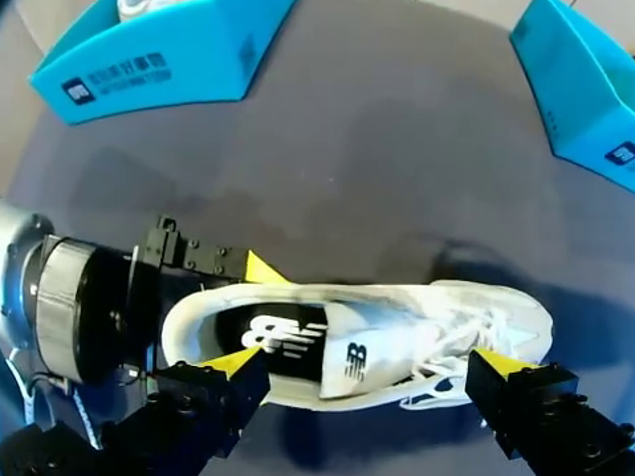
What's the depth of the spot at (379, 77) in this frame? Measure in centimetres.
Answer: 29.7
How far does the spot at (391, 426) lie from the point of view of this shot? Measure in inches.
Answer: 8.0
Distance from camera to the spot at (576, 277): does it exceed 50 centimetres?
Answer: No
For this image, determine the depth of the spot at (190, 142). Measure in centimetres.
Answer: 27.9
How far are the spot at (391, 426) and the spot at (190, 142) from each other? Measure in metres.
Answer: 0.352
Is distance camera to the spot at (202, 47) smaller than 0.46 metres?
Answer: Yes
